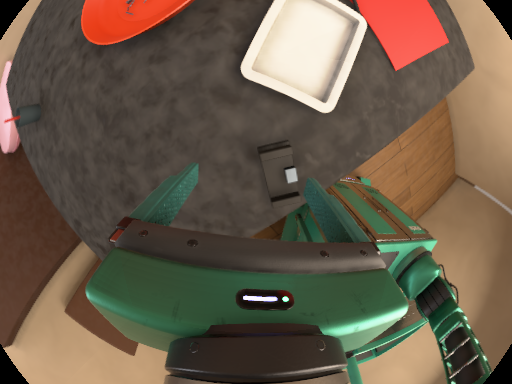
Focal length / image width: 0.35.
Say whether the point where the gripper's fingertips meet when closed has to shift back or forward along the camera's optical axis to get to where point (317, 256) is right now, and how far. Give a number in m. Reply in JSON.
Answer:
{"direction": "back", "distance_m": 0.135}

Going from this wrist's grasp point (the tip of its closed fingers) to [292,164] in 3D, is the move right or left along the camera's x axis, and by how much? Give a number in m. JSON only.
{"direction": "right", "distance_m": 0.075}

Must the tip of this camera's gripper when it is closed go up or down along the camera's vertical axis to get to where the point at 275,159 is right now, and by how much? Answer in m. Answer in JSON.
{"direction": "up", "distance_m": 0.047}

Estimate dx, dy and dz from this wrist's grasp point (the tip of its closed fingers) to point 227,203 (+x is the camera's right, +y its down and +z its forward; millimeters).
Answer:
(-58, 40, 179)

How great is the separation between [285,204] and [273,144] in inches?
4.72

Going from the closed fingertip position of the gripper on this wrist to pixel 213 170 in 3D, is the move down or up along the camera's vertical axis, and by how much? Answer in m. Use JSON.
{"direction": "up", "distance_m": 0.029}

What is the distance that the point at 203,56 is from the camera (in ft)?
0.833

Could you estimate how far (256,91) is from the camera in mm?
289

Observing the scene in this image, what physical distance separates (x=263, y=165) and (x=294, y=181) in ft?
0.221

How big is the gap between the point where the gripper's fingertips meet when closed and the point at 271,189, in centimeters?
16.0

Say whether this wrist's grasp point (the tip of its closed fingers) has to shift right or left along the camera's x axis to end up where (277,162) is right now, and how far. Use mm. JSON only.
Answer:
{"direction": "right", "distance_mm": 45}

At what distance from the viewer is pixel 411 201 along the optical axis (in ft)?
4.124

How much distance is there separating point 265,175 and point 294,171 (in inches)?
2.26

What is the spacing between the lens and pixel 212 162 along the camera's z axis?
0.346 metres

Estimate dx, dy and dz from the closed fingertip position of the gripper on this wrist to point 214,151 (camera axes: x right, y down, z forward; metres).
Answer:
(-0.077, -0.064, 0.128)

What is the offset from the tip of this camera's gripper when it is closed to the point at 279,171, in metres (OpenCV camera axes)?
(0.050, -0.025, 0.139)

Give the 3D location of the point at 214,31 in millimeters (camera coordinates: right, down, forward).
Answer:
(-77, -297, 231)

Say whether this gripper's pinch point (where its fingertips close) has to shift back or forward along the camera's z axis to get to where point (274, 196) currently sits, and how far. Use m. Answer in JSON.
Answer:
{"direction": "forward", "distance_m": 0.163}

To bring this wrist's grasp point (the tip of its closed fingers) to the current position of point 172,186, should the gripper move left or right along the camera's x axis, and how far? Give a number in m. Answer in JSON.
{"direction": "left", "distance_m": 0.064}

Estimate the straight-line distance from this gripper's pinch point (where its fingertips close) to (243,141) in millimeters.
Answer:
147
